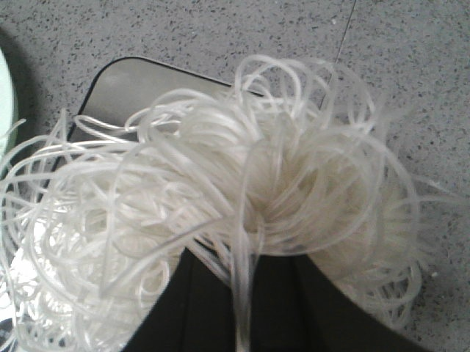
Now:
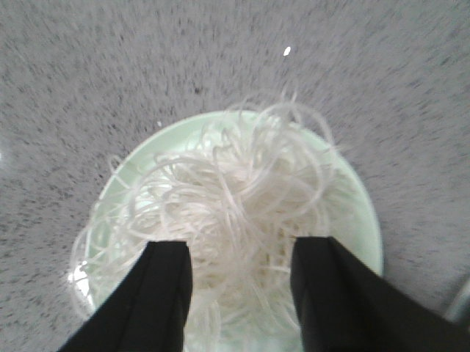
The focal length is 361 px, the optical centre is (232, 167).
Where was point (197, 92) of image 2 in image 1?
out of view
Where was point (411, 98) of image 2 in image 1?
out of view
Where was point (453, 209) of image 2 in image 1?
[111, 20]
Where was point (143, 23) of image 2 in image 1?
out of view
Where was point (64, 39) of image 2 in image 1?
out of view
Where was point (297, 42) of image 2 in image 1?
out of view
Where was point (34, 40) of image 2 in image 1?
out of view
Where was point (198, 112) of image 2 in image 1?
out of view
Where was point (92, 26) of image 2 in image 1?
out of view
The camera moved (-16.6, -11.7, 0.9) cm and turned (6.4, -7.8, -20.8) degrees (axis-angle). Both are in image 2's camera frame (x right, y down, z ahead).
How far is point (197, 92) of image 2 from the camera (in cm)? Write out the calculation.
Match in image 1: out of view, so can't triangulate
Depth by eye ≈ 29.3 cm
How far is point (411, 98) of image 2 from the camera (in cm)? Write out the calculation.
Match in image 1: out of view, so can't triangulate
Depth by eye ≈ 28.6 cm
